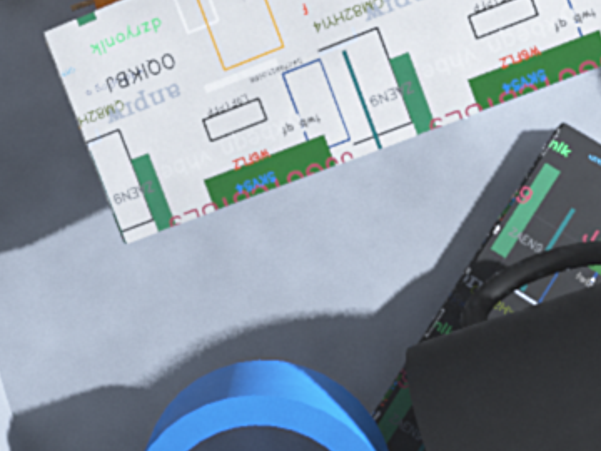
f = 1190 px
(1) I need the actual distance from point column 122, row 37 to point column 433, row 122, not the on-screen one. Roughly is fine.
Solution: About 10 cm apart.
(2) Does point column 535, row 144 or point column 122, row 37 sit farther from the camera?
Solution: Point column 535, row 144 is further away.
(3) Compute the norm of the vector from point column 403, row 450 to point column 535, row 144. Roughly is fine.
Solution: About 14 cm apart.
(4) I'd like to know which is nearer the camera: point column 234, row 299 or point column 433, row 122.
Solution: Point column 433, row 122 is closer to the camera.
(5) What is the depth value of point column 5, row 331? Roughly is fine.
Solution: 49 cm or so.
(6) How far does point column 403, row 450 lie from the point of view of this shot? Roughly is fine.
Solution: It's 48 cm away.
(7) Need depth of point column 533, row 284 from the camera. Roughly is fine.
Solution: It's roughly 50 cm from the lens.
